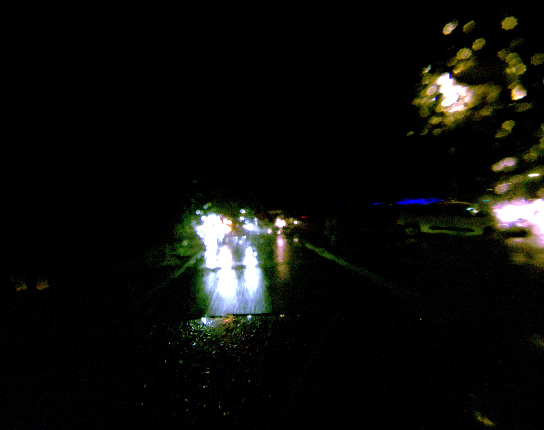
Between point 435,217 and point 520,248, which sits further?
point 435,217

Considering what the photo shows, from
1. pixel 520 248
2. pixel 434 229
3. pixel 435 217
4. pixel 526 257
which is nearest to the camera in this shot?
pixel 526 257

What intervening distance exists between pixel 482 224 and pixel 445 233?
1314 mm

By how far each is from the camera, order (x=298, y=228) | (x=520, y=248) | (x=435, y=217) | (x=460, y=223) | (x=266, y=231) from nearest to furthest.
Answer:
(x=520, y=248) → (x=460, y=223) → (x=435, y=217) → (x=266, y=231) → (x=298, y=228)

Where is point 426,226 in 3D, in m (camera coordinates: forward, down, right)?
(9.81, 0.47, 7.88)

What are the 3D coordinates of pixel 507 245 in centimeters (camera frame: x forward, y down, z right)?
(784, 115, 963)

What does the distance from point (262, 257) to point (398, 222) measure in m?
8.44

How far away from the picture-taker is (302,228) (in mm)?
18712

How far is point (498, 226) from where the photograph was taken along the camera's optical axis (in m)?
8.44

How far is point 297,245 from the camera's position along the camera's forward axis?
390 inches

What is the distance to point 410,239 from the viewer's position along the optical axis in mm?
10357

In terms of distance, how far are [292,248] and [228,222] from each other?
472 centimetres

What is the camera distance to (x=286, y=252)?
8316mm

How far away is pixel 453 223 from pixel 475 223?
694 mm

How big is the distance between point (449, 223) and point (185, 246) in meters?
13.1

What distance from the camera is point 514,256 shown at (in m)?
6.27

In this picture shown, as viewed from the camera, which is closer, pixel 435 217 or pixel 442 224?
pixel 442 224

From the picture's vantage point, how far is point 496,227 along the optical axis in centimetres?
824

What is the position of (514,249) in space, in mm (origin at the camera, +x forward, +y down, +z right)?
(7264, 1231, 9185)

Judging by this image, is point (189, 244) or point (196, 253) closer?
point (196, 253)

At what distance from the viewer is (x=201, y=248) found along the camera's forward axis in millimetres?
9577

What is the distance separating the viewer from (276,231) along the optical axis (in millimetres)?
14671

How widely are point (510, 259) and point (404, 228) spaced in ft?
15.9
